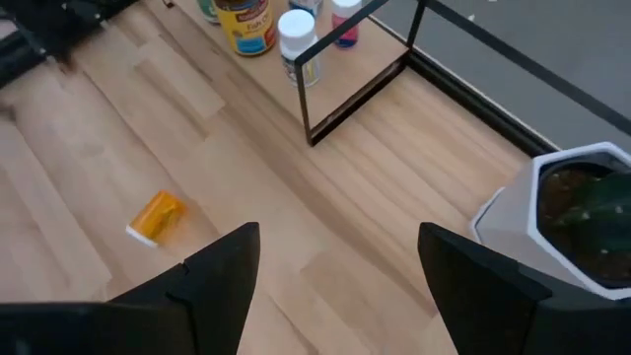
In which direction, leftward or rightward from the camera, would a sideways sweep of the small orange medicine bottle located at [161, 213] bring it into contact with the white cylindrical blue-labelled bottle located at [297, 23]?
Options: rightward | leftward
rightward
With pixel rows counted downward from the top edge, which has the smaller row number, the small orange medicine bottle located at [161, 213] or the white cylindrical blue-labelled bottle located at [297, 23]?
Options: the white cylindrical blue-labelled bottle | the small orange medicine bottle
the white cylindrical blue-labelled bottle
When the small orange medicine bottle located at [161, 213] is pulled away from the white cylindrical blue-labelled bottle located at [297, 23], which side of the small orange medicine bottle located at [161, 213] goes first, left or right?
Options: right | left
left
